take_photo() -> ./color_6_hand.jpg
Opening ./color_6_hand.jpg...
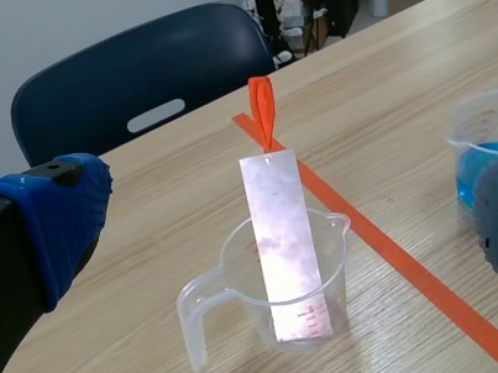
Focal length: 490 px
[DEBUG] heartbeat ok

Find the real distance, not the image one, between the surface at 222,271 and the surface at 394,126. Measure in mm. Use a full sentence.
The segment joining the surface at 222,271 and the surface at 394,126 has a length of 322 millimetres.
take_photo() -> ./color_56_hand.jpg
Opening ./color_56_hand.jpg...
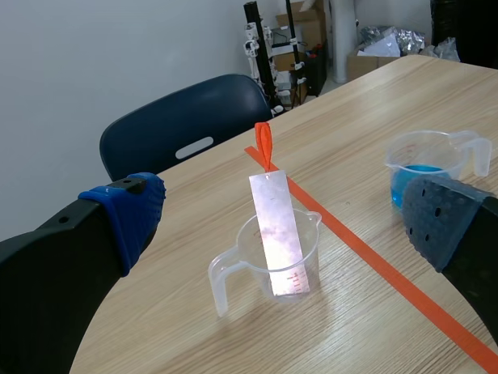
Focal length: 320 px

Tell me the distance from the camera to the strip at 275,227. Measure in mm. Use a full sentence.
From the viewpoint of this photo, the strip at 275,227 is 381 millimetres away.
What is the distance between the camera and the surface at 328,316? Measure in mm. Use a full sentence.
The camera is separated from the surface at 328,316 by 358 millimetres.
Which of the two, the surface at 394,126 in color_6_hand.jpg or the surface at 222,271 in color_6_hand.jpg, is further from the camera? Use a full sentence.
Given the surface at 394,126 in color_6_hand.jpg and the surface at 222,271 in color_6_hand.jpg, the farther one from the lens is the surface at 394,126 in color_6_hand.jpg.
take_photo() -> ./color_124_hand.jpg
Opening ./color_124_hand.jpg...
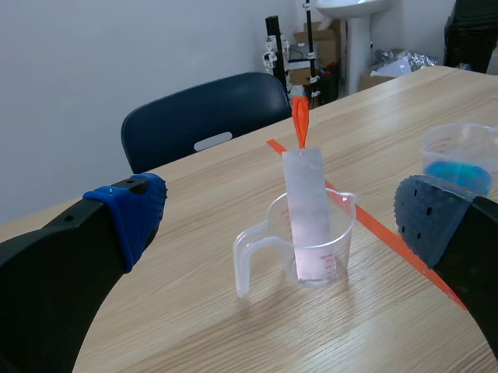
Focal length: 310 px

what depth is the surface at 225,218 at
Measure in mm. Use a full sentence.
Measured from the camera, the surface at 225,218 is 473 millimetres away.
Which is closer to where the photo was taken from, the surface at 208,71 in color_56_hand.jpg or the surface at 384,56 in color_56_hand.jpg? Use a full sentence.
When the surface at 208,71 in color_56_hand.jpg and the surface at 384,56 in color_56_hand.jpg are compared by distance to the camera, the closer is the surface at 208,71 in color_56_hand.jpg.
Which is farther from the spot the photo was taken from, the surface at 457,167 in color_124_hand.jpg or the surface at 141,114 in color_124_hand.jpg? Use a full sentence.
Checking the surface at 457,167 in color_124_hand.jpg against the surface at 141,114 in color_124_hand.jpg, the farther from the camera turns out to be the surface at 141,114 in color_124_hand.jpg.
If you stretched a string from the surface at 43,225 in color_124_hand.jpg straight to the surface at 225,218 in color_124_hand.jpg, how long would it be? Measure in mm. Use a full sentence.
The segment joining the surface at 43,225 in color_124_hand.jpg and the surface at 225,218 in color_124_hand.jpg has a length of 343 millimetres.
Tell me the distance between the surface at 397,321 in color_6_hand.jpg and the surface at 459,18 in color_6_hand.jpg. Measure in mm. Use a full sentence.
The 3D distance between the surface at 397,321 in color_6_hand.jpg and the surface at 459,18 in color_6_hand.jpg comes to 546 millimetres.
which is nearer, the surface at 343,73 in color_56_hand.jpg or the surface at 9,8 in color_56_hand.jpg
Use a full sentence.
Measured from the camera, the closer of the surface at 343,73 in color_56_hand.jpg and the surface at 9,8 in color_56_hand.jpg is the surface at 9,8 in color_56_hand.jpg.
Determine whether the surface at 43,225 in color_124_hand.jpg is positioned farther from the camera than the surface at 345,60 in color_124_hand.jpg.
No
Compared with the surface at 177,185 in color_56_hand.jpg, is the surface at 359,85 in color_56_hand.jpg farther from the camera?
Yes
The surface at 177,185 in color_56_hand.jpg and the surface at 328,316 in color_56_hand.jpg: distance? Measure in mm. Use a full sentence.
The surface at 177,185 in color_56_hand.jpg and the surface at 328,316 in color_56_hand.jpg are 387 millimetres apart.
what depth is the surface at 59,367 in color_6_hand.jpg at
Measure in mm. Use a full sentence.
The range from the camera to the surface at 59,367 in color_6_hand.jpg is 426 millimetres.
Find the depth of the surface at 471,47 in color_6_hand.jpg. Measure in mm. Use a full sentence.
Measured from the camera, the surface at 471,47 in color_6_hand.jpg is 669 millimetres away.
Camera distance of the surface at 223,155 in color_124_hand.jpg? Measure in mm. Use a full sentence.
The surface at 223,155 in color_124_hand.jpg appears at a camera distance of 630 millimetres.
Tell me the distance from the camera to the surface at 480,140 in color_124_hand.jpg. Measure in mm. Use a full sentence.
The range from the camera to the surface at 480,140 in color_124_hand.jpg is 397 millimetres.
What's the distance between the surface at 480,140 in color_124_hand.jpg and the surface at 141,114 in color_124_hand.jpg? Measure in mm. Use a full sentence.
Going straight from the surface at 480,140 in color_124_hand.jpg to the surface at 141,114 in color_124_hand.jpg covers 674 millimetres.
